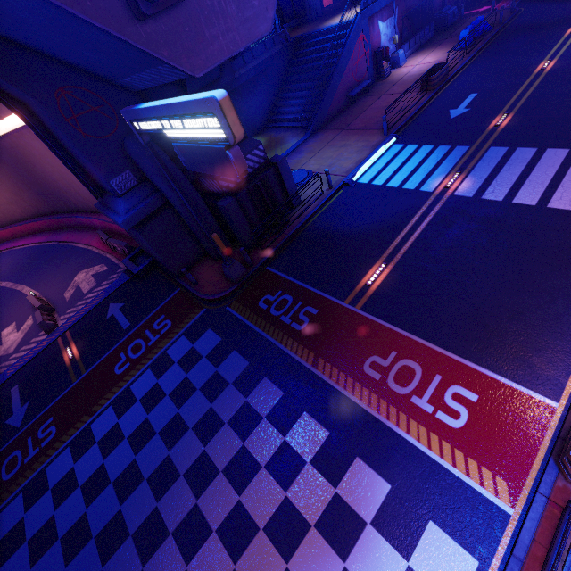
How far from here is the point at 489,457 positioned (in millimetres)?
6355

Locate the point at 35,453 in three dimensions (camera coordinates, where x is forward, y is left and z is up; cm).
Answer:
(1078, 945, -635)

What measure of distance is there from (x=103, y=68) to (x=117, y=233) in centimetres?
1412

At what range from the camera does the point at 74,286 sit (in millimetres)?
18594

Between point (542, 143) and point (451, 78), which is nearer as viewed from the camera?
point (542, 143)

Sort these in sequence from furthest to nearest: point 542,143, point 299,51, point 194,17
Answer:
point 299,51, point 542,143, point 194,17

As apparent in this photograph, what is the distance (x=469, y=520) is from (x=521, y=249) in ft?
26.3

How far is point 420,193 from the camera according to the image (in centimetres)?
1291

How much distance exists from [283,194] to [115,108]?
25.0 feet

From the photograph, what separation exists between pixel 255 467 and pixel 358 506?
280 cm

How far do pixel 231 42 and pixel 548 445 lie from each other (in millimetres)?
12874

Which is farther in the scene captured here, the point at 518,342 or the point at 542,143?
the point at 542,143

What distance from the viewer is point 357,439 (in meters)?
7.46

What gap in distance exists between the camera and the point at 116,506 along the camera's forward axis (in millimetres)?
8461

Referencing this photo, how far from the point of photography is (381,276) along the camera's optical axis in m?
10.6

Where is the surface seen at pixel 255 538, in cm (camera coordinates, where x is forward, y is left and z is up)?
(684, 72, -606)

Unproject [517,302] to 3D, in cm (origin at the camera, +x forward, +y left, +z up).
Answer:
(834, -676, -48)

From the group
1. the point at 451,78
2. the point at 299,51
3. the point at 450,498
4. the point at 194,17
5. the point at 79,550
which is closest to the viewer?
the point at 450,498

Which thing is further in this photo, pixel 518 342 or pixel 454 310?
pixel 454 310

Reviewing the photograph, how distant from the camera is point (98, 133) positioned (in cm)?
1085

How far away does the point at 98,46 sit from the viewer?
7.56 meters

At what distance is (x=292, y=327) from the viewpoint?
34.4ft

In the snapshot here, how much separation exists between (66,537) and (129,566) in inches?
103
